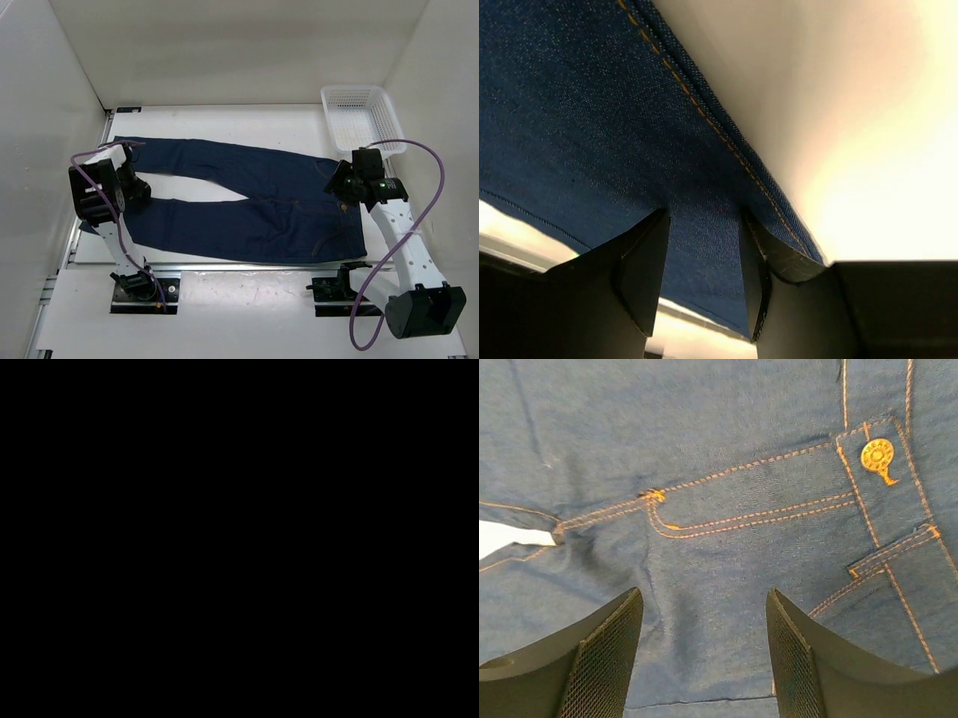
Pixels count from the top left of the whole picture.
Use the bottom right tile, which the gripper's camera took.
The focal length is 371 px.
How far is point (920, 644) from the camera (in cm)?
27.3
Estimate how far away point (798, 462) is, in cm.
25.5
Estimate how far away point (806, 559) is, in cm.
27.3
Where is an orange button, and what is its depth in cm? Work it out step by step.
Pixel: (878, 455)
Endpoints: (861, 464), (892, 461)
Size in the image = √((892 - 861)² + (464 - 461)²) = 31 px
Physical size ≈ 2.0 cm
Distance from the camera = focal length × physical size / size in the image = 371 × 2.0 / 31 = 23.9 cm
